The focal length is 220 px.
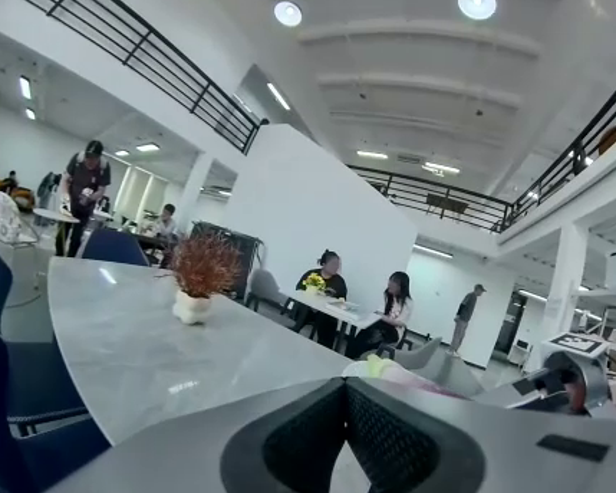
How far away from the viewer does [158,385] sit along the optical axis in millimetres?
299

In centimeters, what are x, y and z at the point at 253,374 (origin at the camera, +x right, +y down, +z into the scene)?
(-13.1, 28.5, 44.0)

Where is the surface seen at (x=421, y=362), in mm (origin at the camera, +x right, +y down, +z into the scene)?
(794, 821, 1268)

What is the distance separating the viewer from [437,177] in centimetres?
723.9

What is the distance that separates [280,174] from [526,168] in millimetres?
6446

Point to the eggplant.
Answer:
(412, 374)

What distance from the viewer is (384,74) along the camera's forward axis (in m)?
4.81

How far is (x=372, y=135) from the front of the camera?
284.59 inches

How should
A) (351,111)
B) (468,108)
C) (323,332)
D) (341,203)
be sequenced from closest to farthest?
1. (323,332)
2. (341,203)
3. (468,108)
4. (351,111)

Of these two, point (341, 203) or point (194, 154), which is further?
point (194, 154)

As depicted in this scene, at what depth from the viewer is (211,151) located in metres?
4.34

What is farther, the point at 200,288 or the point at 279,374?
the point at 200,288

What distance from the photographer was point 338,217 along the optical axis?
364.4cm

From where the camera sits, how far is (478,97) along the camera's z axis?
3.92 meters

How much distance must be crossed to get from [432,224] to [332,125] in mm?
5403

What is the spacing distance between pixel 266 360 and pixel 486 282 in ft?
19.89

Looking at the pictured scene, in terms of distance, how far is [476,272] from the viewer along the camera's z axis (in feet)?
14.94

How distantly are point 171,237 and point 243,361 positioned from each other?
11.727 feet
